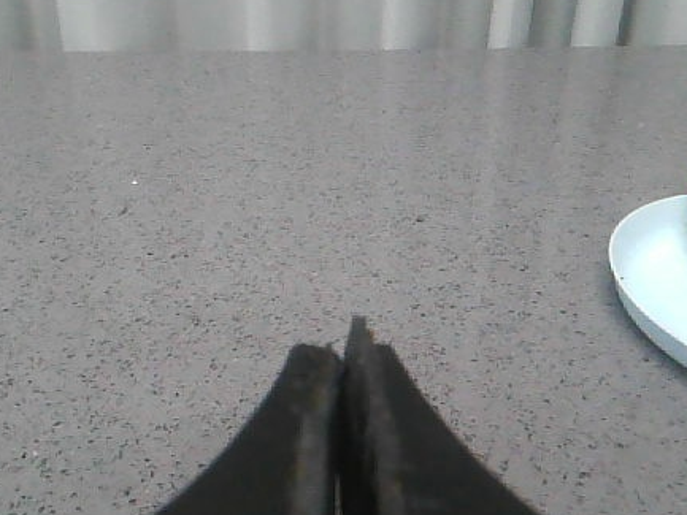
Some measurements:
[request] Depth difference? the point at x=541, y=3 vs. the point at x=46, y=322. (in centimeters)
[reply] 38.3 cm
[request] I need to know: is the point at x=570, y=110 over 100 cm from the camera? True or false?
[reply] false
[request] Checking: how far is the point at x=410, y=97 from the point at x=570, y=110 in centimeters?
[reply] 13.0 cm
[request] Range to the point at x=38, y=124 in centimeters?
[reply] 58.4 cm
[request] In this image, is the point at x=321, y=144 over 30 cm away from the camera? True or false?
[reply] true
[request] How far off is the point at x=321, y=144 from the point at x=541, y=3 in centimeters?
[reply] 34.0 cm
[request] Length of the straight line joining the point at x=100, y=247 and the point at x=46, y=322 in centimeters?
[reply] 6.9 cm
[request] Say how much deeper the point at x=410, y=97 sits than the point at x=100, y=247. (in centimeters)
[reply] 20.4 cm
